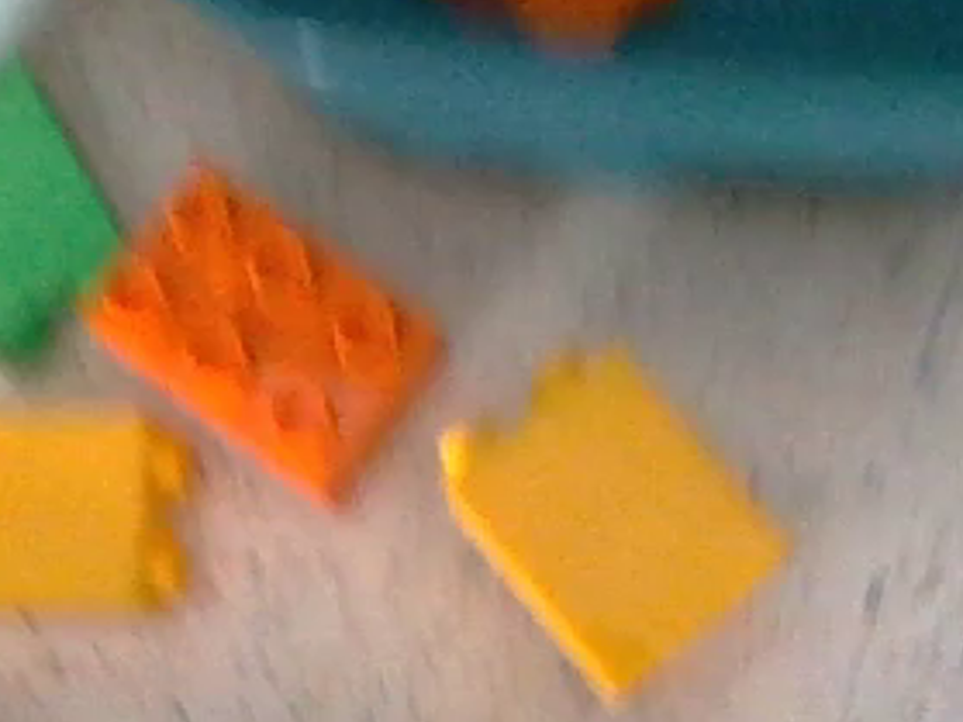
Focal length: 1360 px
Give me the longest visible dimension of the square orange plastic brick. (Unit: inches) A rough figure will do.
approx. 2 in
Which lies at a shorter distance from the camera: the dark-teal plastic tray or the square orange plastic brick?
the dark-teal plastic tray
Judging from the image, how far is the dark-teal plastic tray @ [740, 98] from the square orange plastic brick @ [264, 329], in inches? A rough figure will do.
approx. 3 in
